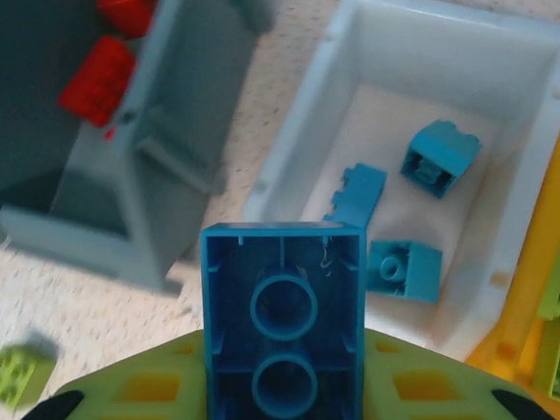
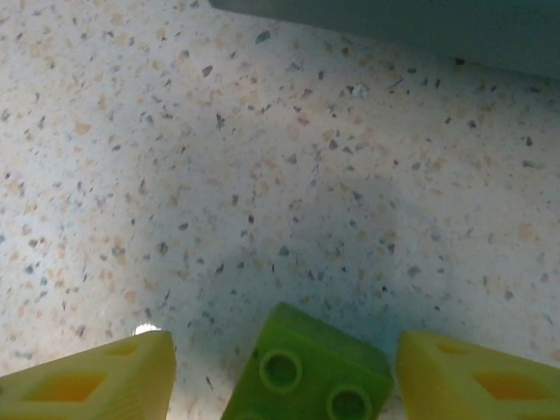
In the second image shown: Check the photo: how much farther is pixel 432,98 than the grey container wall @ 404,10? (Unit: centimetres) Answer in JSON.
{"estimate_cm": 3.3}
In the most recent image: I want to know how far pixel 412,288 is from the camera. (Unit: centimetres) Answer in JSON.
{"estimate_cm": 10.0}
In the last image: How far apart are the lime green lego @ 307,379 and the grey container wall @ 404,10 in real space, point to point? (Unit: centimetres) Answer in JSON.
{"estimate_cm": 7.7}
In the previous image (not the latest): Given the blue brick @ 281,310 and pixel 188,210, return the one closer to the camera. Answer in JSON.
{"estimate": "blue brick @ 281,310"}
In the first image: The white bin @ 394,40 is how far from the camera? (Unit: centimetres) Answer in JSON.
{"estimate_cm": 21.5}
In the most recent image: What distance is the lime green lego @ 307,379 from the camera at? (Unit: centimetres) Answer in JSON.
{"estimate_cm": 8.4}
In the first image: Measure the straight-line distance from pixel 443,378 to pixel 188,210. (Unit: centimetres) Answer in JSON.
{"estimate_cm": 19.2}
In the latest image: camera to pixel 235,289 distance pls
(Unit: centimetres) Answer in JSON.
{"estimate_cm": 10.7}
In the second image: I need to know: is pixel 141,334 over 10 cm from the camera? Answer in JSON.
{"estimate": false}
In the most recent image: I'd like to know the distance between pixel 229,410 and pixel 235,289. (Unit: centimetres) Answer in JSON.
{"estimate_cm": 3.1}
